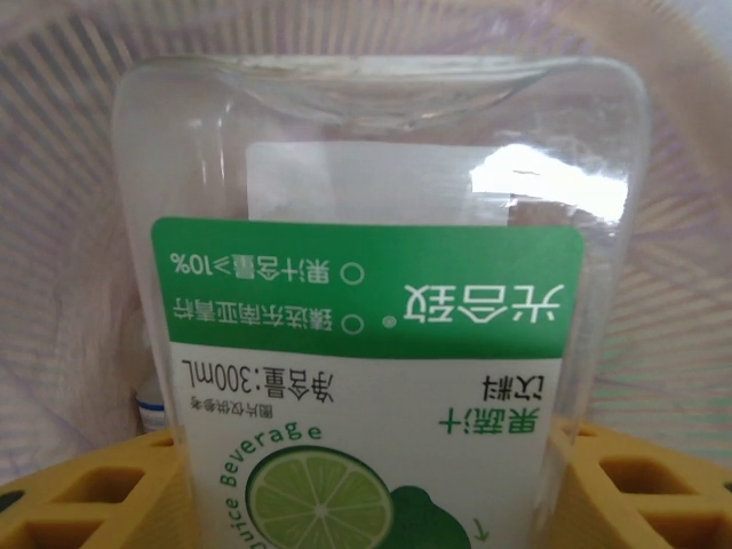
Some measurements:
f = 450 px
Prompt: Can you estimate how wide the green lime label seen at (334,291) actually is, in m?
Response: 0.016 m

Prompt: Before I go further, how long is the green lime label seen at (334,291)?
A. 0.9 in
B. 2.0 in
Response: B.

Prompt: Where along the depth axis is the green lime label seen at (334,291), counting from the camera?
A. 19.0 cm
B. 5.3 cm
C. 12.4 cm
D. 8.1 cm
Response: B.

